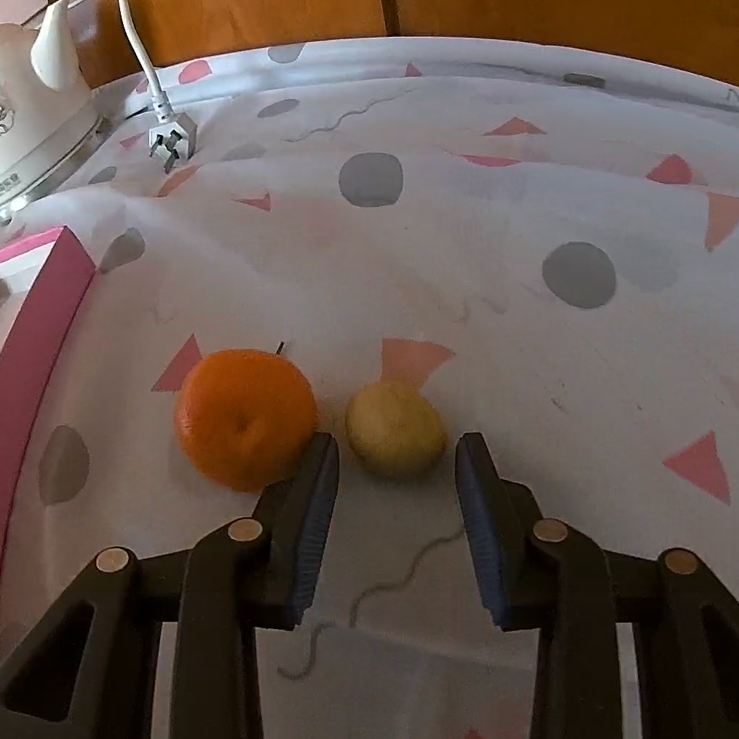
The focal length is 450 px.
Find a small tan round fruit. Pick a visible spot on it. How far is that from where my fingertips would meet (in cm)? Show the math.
Where the fingertips would meet: pixel (399, 449), depth ≈ 12.9 cm
Small tan round fruit: pixel (395, 429), depth ≈ 11.4 cm
Forward = object depth - fingertip depth = 11.4 - 12.9 = -1.5 cm
Right of the fingertips ≈ -0.1 cm
Down from the fingertips ≈ -1.0 cm
Straight-line distance = sqrt(forward^2 + right^2 + down^2) = sqrt((-1.5)^2 + (-0.1)^2 + (-1.0)^2) = 1.8 cm
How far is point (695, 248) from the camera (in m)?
0.161
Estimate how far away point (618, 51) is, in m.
0.250
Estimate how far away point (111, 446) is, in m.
0.135
